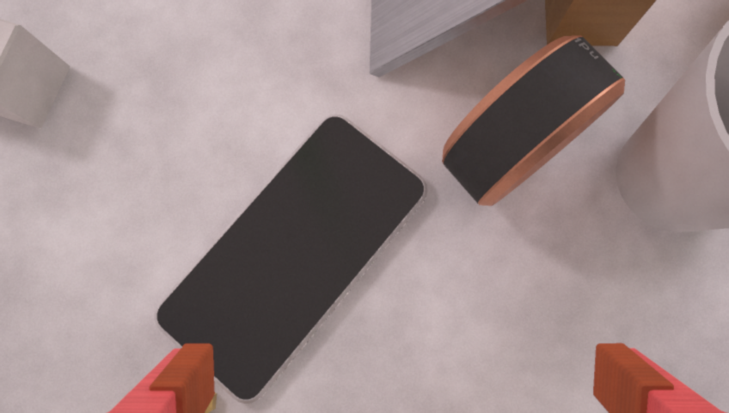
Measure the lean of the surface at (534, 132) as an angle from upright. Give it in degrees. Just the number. 66
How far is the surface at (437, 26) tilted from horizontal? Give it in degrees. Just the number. 51
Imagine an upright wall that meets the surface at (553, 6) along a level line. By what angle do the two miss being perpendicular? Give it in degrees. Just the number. 90
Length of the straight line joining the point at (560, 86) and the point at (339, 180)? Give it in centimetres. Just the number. 12.3
